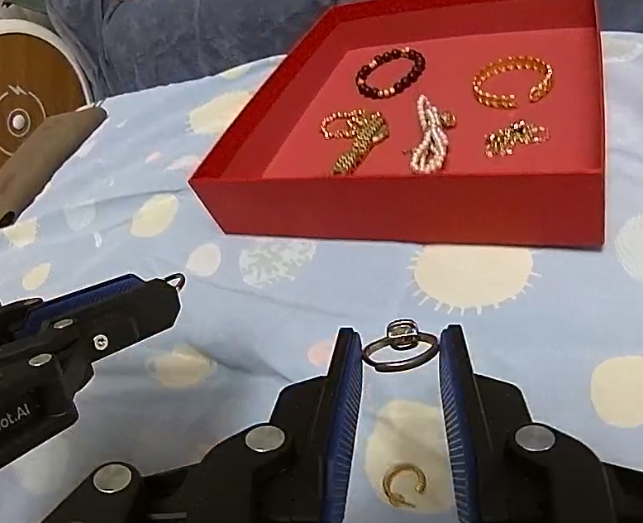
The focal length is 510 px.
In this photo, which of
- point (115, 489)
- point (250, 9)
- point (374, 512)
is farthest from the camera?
point (250, 9)

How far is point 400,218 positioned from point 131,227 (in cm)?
23.5

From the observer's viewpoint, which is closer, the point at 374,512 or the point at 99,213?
the point at 374,512

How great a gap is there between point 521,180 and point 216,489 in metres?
0.183

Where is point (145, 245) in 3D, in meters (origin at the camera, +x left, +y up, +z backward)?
(0.133, 0.010, -0.367)

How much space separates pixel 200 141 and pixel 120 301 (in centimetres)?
30.6

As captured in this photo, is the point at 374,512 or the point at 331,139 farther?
the point at 331,139

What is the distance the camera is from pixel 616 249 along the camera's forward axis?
217 millimetres

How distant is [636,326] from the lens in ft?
0.622

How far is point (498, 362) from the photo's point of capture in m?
0.209

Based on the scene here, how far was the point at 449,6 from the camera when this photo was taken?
38.0 cm

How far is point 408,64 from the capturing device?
1.309ft

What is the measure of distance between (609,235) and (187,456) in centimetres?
23.7

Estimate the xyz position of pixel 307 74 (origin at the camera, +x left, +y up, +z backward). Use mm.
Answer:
(15, 155, -407)

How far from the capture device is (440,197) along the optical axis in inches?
9.19

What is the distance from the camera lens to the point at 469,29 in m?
0.388

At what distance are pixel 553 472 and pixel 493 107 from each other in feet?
0.982

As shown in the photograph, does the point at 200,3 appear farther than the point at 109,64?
No

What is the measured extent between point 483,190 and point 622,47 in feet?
0.712

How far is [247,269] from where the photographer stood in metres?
0.309

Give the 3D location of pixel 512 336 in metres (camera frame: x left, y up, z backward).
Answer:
(-0.084, -0.035, -0.213)

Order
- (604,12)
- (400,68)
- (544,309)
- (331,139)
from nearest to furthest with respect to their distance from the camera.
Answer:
(544,309), (331,139), (400,68), (604,12)

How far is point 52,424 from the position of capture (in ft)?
0.358
